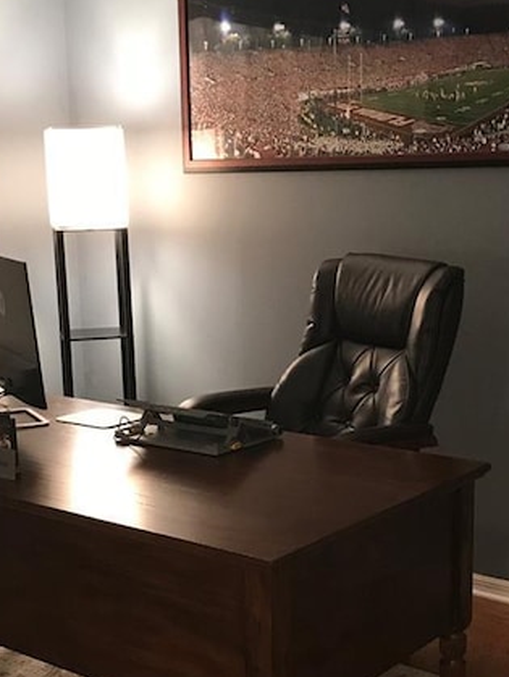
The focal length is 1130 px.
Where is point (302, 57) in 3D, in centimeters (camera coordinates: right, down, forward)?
(16, -92, 381)

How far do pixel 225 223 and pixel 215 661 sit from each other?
7.66ft

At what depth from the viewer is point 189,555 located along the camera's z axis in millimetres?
1997

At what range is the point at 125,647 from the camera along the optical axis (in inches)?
85.3

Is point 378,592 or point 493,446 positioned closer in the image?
point 378,592

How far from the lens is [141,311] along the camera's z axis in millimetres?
4443

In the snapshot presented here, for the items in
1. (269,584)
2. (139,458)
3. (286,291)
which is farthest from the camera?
(286,291)

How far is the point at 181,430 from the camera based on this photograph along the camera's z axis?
264cm

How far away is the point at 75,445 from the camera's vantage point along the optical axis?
2.69 metres

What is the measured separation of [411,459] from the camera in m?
2.47

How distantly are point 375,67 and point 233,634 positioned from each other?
219 cm

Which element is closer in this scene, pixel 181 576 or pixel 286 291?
pixel 181 576

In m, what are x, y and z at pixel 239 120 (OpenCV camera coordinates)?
(-0.05, -0.75, 4.01)

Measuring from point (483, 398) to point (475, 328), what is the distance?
8.6 inches

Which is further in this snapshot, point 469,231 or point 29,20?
point 29,20

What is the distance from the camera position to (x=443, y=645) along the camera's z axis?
2.44m

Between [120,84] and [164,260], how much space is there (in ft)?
2.26

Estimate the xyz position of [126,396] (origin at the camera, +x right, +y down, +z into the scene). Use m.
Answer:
(-0.48, 0.22, 4.28)

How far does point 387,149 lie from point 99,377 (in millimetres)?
1647

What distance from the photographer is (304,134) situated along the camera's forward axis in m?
3.84

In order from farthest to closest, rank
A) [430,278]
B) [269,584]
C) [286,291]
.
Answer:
1. [286,291]
2. [430,278]
3. [269,584]

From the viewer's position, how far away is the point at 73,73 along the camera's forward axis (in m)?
4.54

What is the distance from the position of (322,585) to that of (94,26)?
299 centimetres
